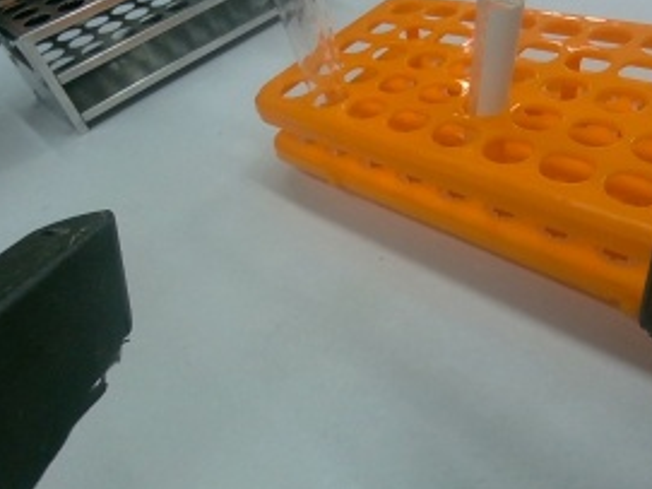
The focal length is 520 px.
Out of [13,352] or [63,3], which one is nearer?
[13,352]

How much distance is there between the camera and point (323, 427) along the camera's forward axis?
18.3cm

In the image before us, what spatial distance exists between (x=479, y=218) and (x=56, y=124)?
332 millimetres

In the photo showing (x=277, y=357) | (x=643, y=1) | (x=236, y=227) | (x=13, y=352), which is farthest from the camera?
(x=643, y=1)

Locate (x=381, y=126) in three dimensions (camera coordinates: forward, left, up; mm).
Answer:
(215, -23, 49)

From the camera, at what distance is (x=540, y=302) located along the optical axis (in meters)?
0.197

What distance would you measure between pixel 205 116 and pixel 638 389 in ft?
0.961

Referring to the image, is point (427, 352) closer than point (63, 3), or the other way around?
point (427, 352)

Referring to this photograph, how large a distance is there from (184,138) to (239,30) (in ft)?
0.426

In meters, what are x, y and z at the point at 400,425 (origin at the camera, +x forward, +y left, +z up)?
(0.177, -0.025, -0.061)

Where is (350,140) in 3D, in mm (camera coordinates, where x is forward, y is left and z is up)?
(222, -10, 44)

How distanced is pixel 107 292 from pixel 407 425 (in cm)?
12.4

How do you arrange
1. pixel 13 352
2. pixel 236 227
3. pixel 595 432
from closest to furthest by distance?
pixel 13 352 → pixel 595 432 → pixel 236 227

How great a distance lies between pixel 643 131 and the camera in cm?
17.7

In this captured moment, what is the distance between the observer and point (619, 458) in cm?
15.4

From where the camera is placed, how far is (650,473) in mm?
149

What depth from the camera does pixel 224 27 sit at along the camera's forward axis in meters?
0.410

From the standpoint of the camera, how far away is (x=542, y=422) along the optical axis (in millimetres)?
166

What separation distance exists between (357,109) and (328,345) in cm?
10.5

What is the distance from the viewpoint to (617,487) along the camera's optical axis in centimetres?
14.9

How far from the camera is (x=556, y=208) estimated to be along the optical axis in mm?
168

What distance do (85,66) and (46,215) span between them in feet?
0.364

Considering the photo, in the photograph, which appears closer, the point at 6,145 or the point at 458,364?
the point at 458,364
